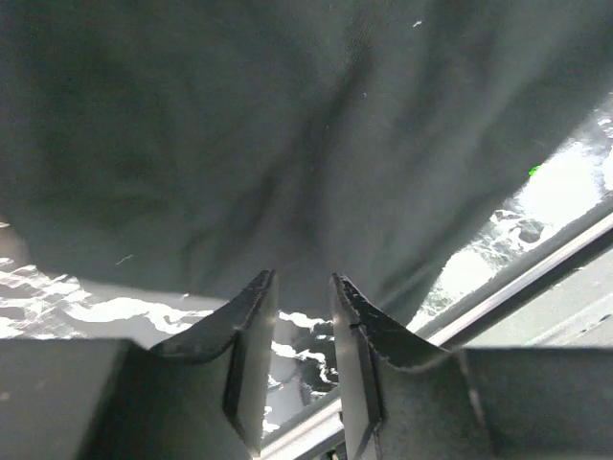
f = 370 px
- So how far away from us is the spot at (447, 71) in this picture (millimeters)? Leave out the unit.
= 160
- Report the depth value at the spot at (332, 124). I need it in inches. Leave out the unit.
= 6.6
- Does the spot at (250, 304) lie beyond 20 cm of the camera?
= no
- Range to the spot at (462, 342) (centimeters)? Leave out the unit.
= 27.9
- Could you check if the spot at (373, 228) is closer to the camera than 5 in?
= no
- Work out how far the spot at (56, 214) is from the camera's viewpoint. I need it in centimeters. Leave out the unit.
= 18.2
